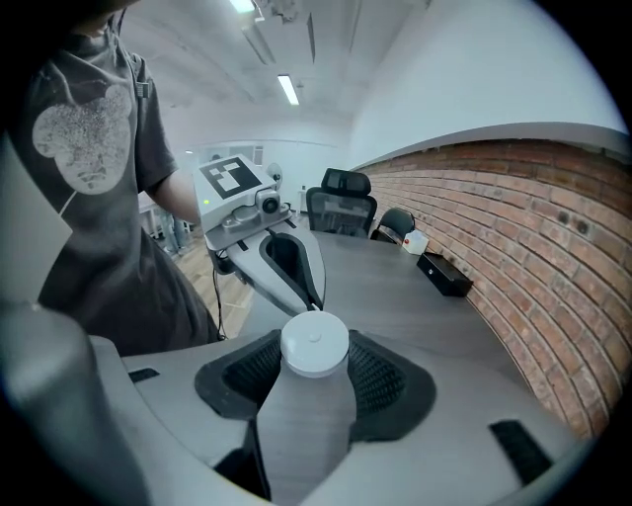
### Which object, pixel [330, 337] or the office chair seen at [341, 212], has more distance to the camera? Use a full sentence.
Of pixel [330, 337] and the office chair seen at [341, 212], the camera is farther from the office chair seen at [341, 212].

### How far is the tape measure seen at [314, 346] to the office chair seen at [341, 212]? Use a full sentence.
The tape measure seen at [314, 346] and the office chair seen at [341, 212] are 1.018 m apart.

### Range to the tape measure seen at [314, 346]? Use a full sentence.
The camera is separated from the tape measure seen at [314, 346] by 0.094 m.

